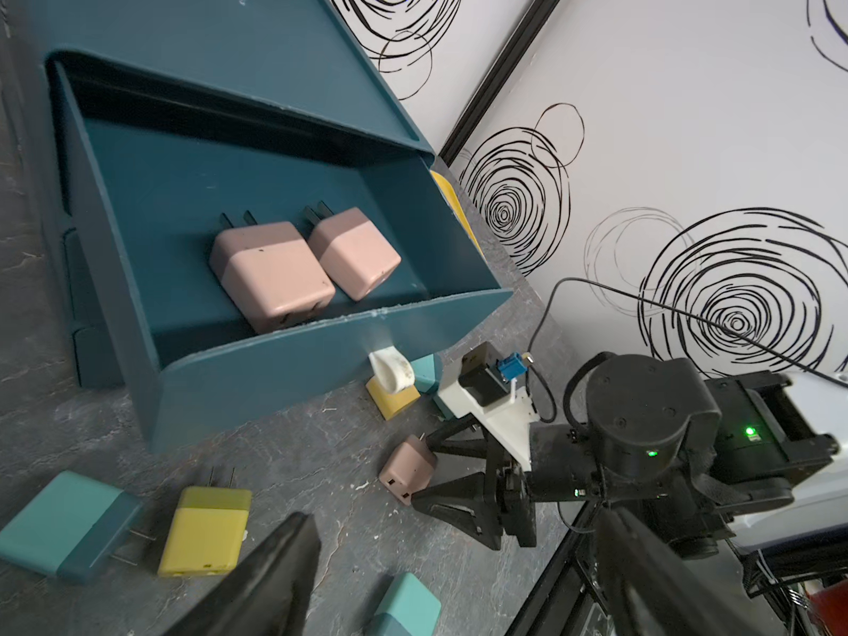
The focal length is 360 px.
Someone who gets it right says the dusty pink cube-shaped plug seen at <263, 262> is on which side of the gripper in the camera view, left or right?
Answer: Left
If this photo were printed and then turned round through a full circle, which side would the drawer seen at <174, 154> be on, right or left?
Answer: Left
